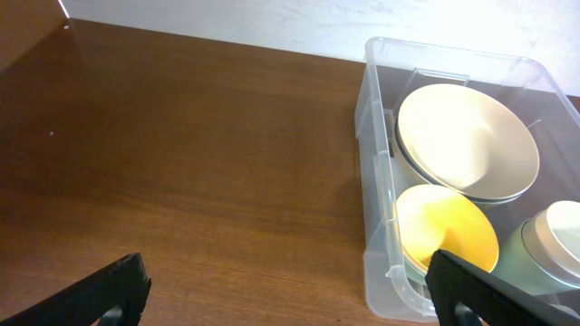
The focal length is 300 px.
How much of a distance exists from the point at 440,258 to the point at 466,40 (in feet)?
2.14

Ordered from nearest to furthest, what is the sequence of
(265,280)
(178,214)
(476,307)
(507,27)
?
(476,307), (265,280), (178,214), (507,27)

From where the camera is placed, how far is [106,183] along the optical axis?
41.2 cm

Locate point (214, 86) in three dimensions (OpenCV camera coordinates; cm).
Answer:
(-14.6, -14.7, 55.5)

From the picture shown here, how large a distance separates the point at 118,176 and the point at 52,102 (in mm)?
210

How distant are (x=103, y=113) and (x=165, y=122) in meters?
0.10

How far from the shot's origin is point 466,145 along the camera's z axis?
1.568 ft

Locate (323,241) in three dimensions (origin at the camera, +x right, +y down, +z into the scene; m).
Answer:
(0.043, 0.103, 0.392)

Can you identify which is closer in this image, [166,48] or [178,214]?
[178,214]

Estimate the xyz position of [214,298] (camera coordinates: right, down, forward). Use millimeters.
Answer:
(-89, 155, 338)

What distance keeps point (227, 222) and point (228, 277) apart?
73 mm

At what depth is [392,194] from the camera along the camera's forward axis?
0.28 metres

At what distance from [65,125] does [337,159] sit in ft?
1.44

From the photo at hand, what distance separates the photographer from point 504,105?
500 mm

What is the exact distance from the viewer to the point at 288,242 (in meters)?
0.39

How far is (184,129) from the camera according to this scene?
1.587 ft

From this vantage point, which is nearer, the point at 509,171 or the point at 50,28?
the point at 509,171

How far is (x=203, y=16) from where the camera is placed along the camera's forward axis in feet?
2.00

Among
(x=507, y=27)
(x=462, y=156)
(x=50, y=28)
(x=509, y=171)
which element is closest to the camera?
(x=509, y=171)

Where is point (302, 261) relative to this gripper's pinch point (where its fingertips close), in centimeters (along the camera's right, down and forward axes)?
(1.4, 9.0, 27.8)

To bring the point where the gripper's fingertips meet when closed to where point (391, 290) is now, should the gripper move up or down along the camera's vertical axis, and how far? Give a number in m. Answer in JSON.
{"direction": "down", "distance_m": 0.074}

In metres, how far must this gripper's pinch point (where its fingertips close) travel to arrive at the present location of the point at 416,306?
0.18

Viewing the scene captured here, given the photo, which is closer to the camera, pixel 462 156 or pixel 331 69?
pixel 462 156

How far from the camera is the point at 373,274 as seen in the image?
361mm

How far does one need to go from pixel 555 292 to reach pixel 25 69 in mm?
857

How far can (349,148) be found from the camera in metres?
0.49

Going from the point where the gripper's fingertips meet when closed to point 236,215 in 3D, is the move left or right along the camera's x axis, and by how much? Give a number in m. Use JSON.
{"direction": "left", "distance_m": 0.075}
